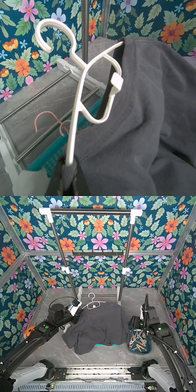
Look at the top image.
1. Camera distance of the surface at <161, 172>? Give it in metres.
Estimated at 0.19 metres.
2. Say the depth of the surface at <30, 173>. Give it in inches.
Approximately 7 inches.
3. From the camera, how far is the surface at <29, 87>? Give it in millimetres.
Somewhere near 471 millimetres.
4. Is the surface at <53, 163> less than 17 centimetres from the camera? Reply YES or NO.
NO
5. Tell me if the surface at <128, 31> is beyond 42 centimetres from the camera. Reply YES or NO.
YES
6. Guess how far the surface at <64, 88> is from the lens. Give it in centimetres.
48 centimetres, roughly.
